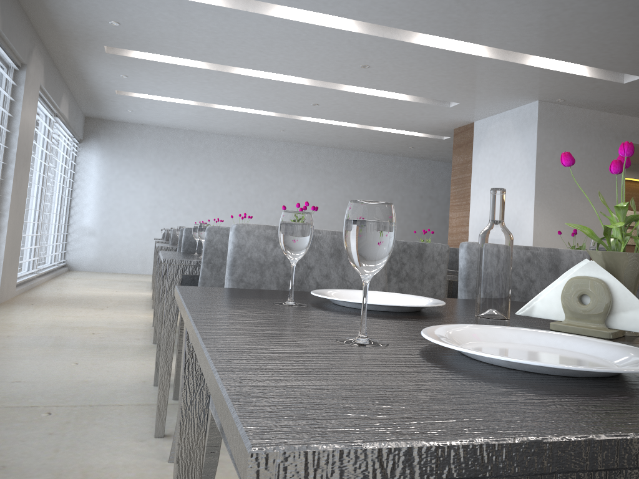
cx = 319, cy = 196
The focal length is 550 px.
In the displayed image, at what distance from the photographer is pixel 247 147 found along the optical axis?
32.1ft

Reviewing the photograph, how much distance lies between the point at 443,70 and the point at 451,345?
5250 millimetres

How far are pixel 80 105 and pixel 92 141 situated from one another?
0.97m

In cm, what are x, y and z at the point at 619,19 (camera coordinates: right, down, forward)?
(217, -128, 400)

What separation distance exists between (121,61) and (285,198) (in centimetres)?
457

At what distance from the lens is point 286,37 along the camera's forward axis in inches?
191

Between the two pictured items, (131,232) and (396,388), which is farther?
(131,232)

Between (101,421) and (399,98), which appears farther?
(399,98)

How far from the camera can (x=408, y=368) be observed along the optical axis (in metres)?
0.44

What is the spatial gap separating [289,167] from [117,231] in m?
3.13

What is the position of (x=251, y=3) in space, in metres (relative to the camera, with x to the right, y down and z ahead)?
(-0.53, -1.52, 4.36)

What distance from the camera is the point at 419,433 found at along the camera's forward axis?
11.3 inches

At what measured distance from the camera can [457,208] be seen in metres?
7.65

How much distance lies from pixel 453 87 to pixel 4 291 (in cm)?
483

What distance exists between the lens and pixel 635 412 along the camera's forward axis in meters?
0.36

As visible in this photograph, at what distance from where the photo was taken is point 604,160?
6417mm

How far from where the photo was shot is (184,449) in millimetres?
915

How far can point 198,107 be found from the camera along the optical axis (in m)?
7.77

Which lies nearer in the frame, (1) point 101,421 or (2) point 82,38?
(1) point 101,421

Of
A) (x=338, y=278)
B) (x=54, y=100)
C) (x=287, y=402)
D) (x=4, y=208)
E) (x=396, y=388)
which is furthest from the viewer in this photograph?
(x=54, y=100)

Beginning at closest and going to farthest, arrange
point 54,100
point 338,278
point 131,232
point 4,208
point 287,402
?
point 287,402, point 338,278, point 4,208, point 54,100, point 131,232

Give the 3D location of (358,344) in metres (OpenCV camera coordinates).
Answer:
(0.04, 0.14, 0.53)

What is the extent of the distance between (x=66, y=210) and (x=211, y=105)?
317cm
